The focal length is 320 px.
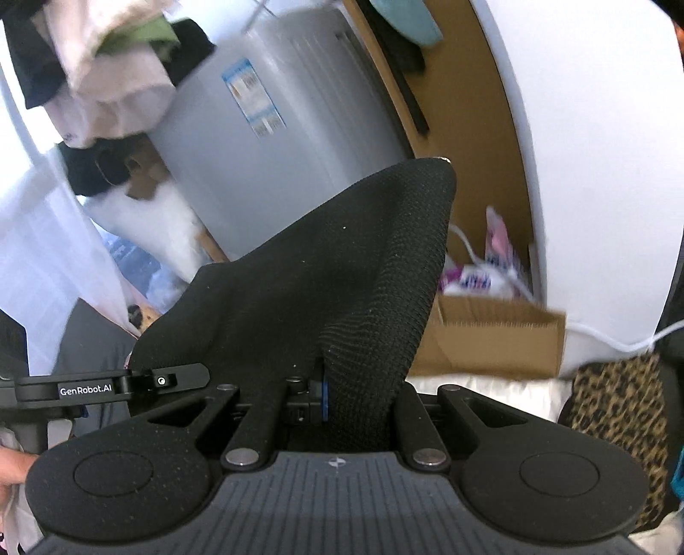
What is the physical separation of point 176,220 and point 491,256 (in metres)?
0.754

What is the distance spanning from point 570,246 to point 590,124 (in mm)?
175

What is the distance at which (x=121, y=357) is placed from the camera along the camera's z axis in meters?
0.751

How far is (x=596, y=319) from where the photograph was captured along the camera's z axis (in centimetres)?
40.6

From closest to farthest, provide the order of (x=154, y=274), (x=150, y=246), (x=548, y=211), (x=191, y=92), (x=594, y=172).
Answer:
(x=594, y=172)
(x=548, y=211)
(x=191, y=92)
(x=150, y=246)
(x=154, y=274)

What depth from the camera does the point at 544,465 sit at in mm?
45

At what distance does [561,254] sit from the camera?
0.367 m

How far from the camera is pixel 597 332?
0.416 meters

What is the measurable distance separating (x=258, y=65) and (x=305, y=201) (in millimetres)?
278

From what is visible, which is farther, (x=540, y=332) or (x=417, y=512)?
(x=540, y=332)

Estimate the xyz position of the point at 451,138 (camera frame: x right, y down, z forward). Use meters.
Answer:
(0.240, -0.331, 0.612)

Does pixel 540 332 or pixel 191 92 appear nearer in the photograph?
pixel 540 332

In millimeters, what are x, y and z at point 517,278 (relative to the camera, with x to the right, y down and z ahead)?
(303, -19, 494)

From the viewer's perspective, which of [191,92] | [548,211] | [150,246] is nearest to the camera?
[548,211]

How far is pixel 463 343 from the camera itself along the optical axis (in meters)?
0.550

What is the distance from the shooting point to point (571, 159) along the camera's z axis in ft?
0.903

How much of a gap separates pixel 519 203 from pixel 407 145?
1.020ft

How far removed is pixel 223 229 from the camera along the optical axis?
76.7cm

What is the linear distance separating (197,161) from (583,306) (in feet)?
2.629

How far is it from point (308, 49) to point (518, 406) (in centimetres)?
77.6

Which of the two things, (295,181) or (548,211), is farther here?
(295,181)

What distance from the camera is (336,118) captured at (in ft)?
1.765

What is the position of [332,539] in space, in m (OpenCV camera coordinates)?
(-0.001, 0.035, 0.035)
